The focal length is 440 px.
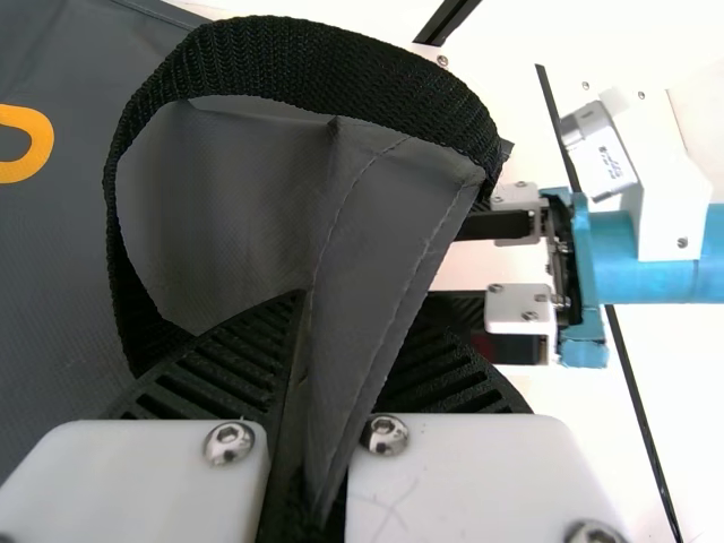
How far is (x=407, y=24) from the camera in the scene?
0.462 meters

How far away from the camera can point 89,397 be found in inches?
11.14

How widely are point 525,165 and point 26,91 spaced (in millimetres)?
483

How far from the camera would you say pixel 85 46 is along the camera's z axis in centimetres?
33.2

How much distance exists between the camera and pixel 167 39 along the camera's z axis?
36.4cm

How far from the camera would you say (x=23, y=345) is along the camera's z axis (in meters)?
0.274

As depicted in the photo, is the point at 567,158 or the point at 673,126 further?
the point at 673,126

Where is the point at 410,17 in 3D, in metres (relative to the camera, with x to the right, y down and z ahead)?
(0.050, -0.255, 0.453)

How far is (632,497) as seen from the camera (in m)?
0.474

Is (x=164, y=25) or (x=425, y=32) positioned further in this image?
(x=425, y=32)

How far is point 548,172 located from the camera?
1.773 ft

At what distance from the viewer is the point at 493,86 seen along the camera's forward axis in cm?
53.4

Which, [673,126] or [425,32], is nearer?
[425,32]

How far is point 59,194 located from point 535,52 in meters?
0.548

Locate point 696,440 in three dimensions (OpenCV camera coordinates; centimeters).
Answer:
(41.8, 22.0, 54.6)

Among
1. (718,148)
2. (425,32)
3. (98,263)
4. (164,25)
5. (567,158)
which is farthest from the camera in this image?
(718,148)

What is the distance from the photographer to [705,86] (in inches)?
26.91

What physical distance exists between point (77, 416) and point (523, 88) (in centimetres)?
57.5

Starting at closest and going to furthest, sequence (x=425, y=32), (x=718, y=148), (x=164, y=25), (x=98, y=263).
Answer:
(x=98, y=263) → (x=164, y=25) → (x=425, y=32) → (x=718, y=148)

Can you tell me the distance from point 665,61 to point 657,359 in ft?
1.417

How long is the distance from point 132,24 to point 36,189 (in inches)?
6.21

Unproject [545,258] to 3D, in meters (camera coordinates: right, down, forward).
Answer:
(0.209, -0.007, 0.502)

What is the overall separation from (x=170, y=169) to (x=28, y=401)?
17.3cm
